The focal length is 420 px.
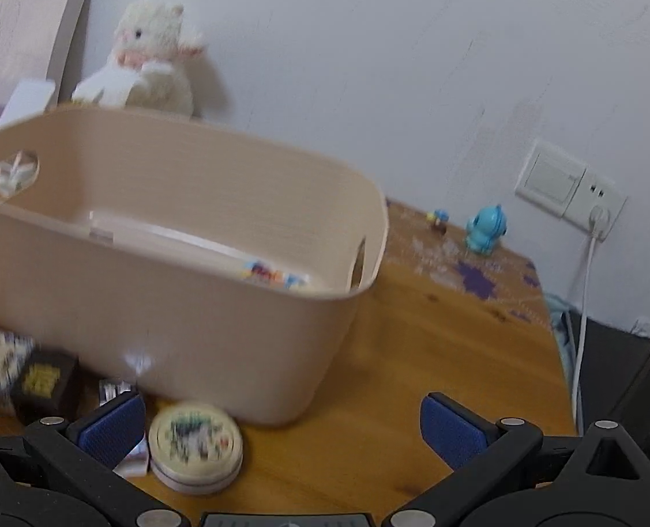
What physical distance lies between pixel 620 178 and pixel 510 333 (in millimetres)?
355

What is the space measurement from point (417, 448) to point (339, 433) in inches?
2.26

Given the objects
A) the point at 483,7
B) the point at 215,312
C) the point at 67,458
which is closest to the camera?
the point at 67,458

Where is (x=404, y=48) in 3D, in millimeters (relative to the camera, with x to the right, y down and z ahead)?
(118, -310, 562)

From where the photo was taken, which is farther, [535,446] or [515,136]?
[515,136]

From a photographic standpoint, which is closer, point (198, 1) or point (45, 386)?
point (45, 386)

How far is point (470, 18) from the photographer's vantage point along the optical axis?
51.9 cm

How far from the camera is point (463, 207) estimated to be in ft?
2.078

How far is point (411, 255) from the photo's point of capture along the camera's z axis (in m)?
0.519

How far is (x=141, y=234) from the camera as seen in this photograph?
15.43 inches

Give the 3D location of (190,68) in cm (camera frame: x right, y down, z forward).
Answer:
(-21.5, -32.8, 64.0)

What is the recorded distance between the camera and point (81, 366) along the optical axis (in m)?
0.242

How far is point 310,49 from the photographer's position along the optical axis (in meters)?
0.592

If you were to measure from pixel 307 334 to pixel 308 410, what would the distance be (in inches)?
3.99

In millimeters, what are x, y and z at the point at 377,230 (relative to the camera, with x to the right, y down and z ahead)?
(35, -22, 284)

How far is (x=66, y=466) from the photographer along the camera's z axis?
0.062m

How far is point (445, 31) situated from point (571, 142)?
0.244m

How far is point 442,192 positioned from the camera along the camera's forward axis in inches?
24.93

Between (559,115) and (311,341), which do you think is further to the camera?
(559,115)

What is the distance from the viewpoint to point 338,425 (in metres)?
0.278

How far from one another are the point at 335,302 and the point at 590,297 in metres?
0.624

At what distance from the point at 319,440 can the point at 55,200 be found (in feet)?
1.037

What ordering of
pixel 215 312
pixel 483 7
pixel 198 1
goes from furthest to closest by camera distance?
1. pixel 198 1
2. pixel 483 7
3. pixel 215 312
